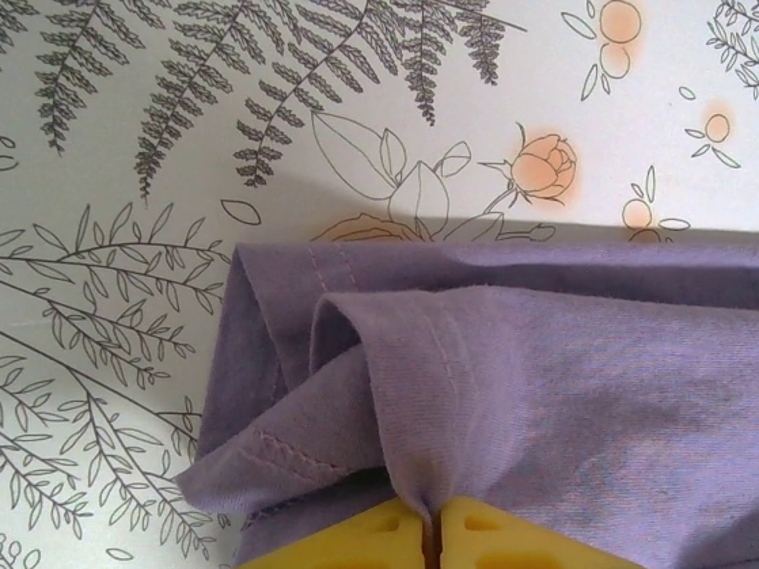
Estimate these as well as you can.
### Looking at this photo, what's the depth of the purple cloth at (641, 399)? No need to be exact.
The depth is 5 inches.

### What left/right and up/down correction puts the purple cloth dead ahead of the jaws? No need to be exact.
Just 2 inches to the right and 0 inches up.

